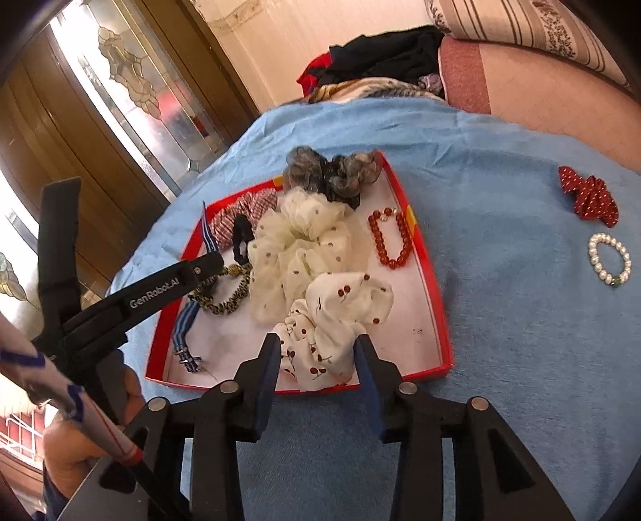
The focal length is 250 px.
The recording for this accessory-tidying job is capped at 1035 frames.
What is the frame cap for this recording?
1035 frames
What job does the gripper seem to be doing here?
It seems to be sorting hair accessories and bracelets into or out of a tray.
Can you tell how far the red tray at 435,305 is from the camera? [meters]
0.15 m
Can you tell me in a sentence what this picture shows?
A black gripper reaches over a blue cloth toward a shallow red-edged tray holding scrunchies, hair ties and a beaded bracelet.
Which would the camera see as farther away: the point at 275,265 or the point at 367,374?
the point at 275,265
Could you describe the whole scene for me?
A red-edged tray with a pale inside sits on a blue cloth, holding several scrunchies, hair ties and a red beaded bracelet, while a pearly bracelet and a red dotted bow lie on the cloth to the right. Black gripper jaws come in from the bottom, and a hand is visible at the lower left. Behind are some piled fabrics, a striped cushion or pillow, and wooden panels with patterned glass.
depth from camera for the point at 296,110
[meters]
0.51 m
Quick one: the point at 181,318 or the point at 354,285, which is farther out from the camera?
the point at 181,318
